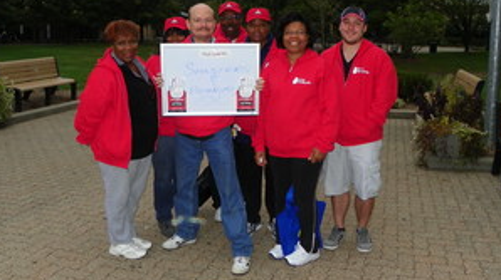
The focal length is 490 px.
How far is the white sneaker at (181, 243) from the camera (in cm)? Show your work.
Opposite edges: (163, 248), (195, 238)
Real span parallel to the image plane ≈ 24.6 cm
Span in the image = √((195 − 163)² + (248 − 238)²) = 34 px
Depth = focal length × real span / span in the image = 490 × 24.6 / 34 = 354.5 cm
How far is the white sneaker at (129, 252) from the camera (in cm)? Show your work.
Opposite edges: (108, 251), (146, 251)
Real span parallel to the image plane ≈ 26.5 cm
Span in the image = 146 − 108 = 38 px
Depth = focal length × real span / span in the image = 490 × 26.5 / 38 = 341.7 cm
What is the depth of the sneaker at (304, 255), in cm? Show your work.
Opposite edges: (284, 258), (319, 253)
Real span parallel to the image plane ≈ 24.3 cm
Span in the image = √((319 − 284)² + (258 − 253)²) = 35 px
Depth = focal length × real span / span in the image = 490 × 24.3 / 35 = 340.2 cm
